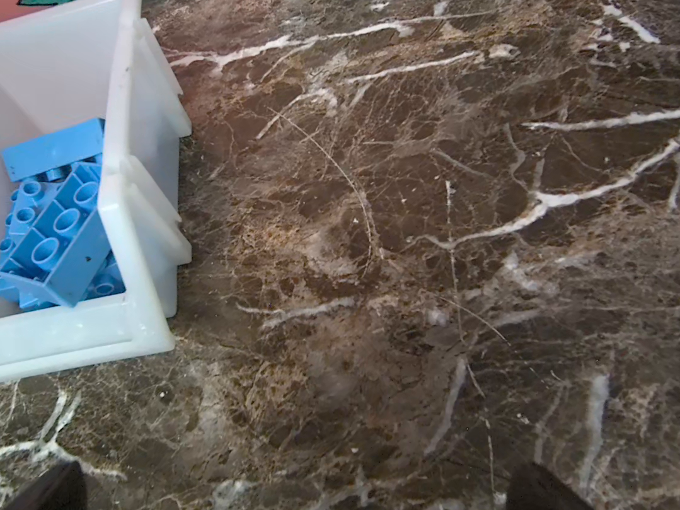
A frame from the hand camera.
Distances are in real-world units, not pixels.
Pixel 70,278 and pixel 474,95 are 0.235 meters apart.
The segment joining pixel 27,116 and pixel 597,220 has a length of 0.338 meters.
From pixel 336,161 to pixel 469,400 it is 0.137 meters.
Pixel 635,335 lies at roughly 0.193 meters from the camera.
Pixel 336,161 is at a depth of 0.250 meters.
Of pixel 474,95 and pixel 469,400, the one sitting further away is pixel 474,95.
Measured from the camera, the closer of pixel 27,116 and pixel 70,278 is pixel 70,278.
